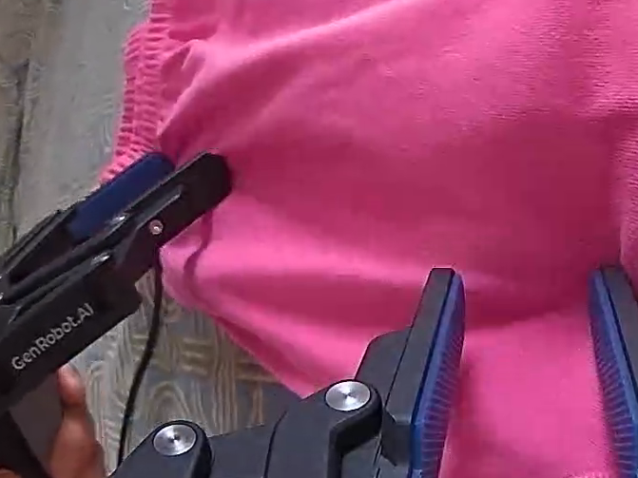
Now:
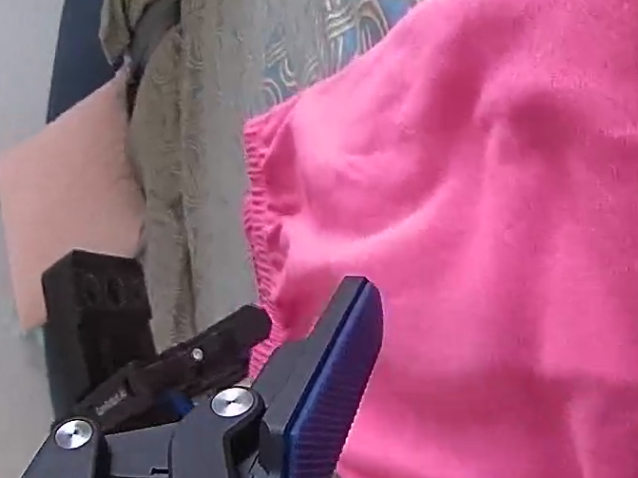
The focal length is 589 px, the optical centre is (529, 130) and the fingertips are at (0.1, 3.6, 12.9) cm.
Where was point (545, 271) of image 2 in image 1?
[607, 18]
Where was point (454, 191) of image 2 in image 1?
out of view
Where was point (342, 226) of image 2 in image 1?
[300, 17]
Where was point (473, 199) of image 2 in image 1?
out of view
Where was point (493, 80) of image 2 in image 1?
out of view
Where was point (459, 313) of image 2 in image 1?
[479, 70]
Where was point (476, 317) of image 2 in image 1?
[504, 69]
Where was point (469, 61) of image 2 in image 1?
out of view
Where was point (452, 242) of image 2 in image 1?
[471, 9]
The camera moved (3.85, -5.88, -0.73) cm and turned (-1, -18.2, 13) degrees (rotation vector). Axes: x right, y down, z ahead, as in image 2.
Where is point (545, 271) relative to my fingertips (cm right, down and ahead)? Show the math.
Match in image 1: (607, 18)
Lens distortion: small
Corrected for the turn = (607, 18) rotated by (1, 18.2, -13) degrees = (779, -42)
Disparity in y = -42 - 271 = -313 px
Pixels from centre = -42 - 130 = -172 px
Depth = (focal length × move down - pixels from centre × move ahead) / disparity = (589 × (-5.88) - (-172) × (-0.73)) / (-313) = (-3463.32 - 125.56) / (-313) = -3588.88 / (-313) = 11.5 cm
Right of the camera = (x - centre x) × depth / focal length = (545 - 529) × 11.5 / 589 = 0.3 cm
Down from the camera = (y - centre y) × depth / focal length = (271 - 130) × 11.5 / 589 = 2.8 cm
From the fingertips = (right, down, depth) - fingertips = (0.3, 2.8, 11.5) - (0.1, 3.6, 12.9) = (0.2, -0.8, -1.4) cm
If I closed now, would that point be between the fingertips? maybe
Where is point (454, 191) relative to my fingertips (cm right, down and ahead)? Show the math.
Match in image 1: out of view, so can't triangulate
Estimated depth ≈ 13.9 cm
Right of the camera = (x - centre x) × depth / focal length = (454 - 529) × 13.9 / 589 = -1.8 cm
Down from the camera = (y - centre y) × depth / focal length = (191 - 130) × 13.9 / 589 = 1.4 cm
From the fingertips = (right, down, depth) - fingertips = (-1.8, 1.4, 13.9) - (0.1, 3.6, 12.9) = (-1.9, -2.2, 1.0) cm
If I closed now, would that point be between the fingertips? no
